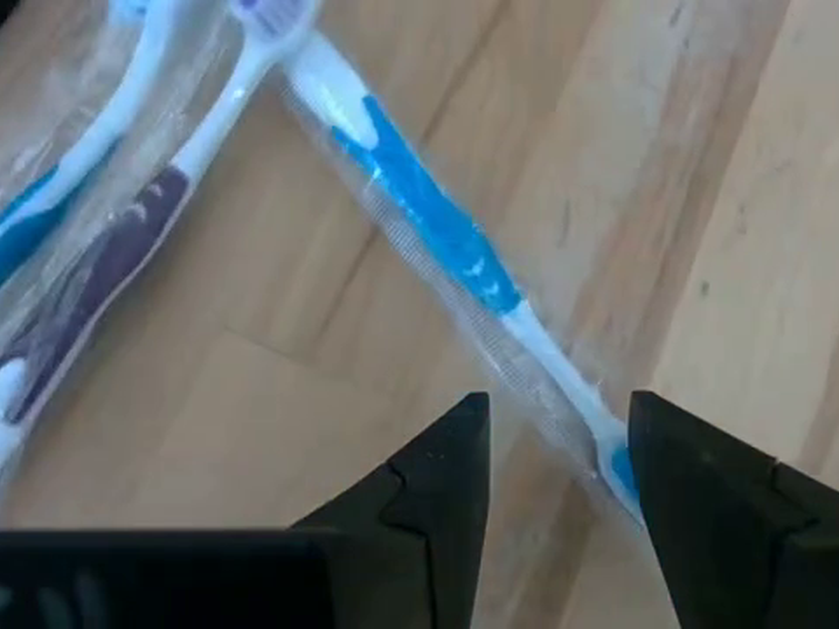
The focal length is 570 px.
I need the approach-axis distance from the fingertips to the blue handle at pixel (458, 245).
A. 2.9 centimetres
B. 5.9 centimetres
A.
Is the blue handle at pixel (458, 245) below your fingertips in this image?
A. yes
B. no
B.
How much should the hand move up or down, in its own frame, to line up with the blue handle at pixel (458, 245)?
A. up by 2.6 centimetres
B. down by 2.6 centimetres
A.
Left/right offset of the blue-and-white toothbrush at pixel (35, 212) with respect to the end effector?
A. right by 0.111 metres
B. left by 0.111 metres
B.
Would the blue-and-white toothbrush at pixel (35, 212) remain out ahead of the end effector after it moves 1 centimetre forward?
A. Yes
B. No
A.
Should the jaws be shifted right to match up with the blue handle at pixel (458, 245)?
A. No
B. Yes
A.
